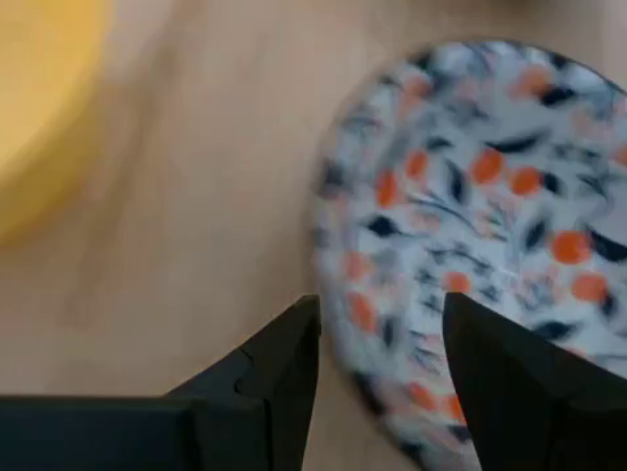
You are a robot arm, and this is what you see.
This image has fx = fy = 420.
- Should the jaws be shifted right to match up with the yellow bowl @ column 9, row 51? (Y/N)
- N
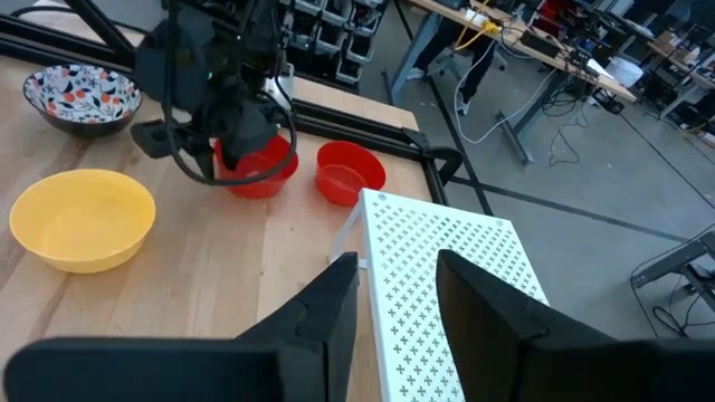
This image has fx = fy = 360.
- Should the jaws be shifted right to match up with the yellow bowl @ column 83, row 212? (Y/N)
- N
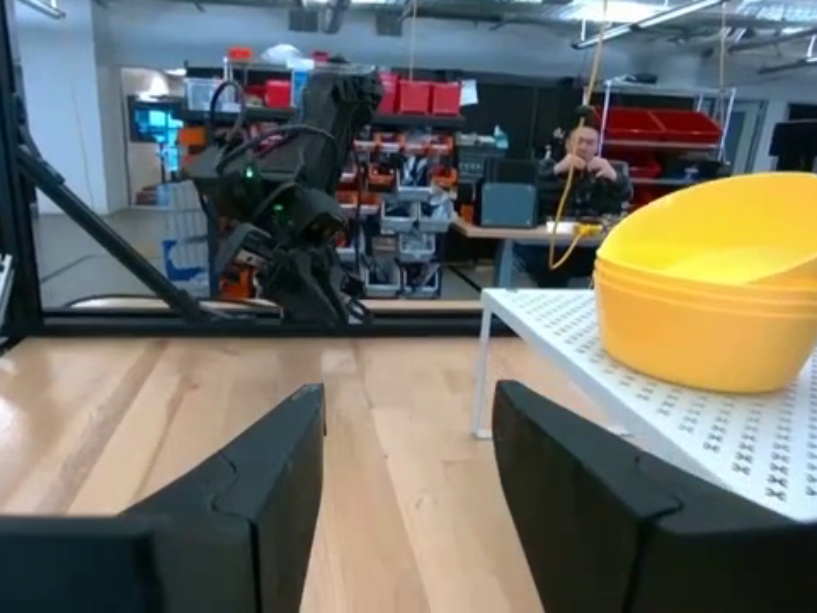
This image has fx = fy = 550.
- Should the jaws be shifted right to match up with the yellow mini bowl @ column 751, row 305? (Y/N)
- Y
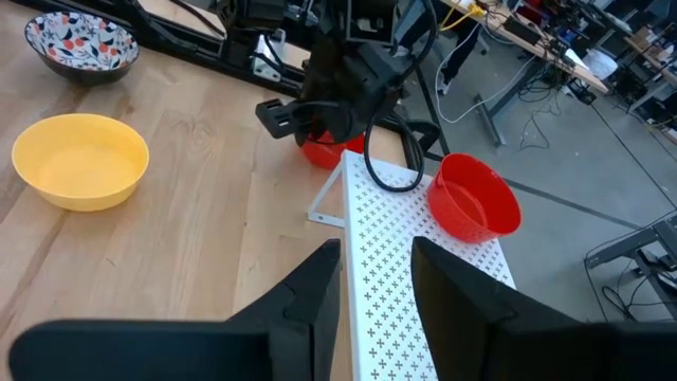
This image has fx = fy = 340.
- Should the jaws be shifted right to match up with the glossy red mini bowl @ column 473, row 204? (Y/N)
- Y
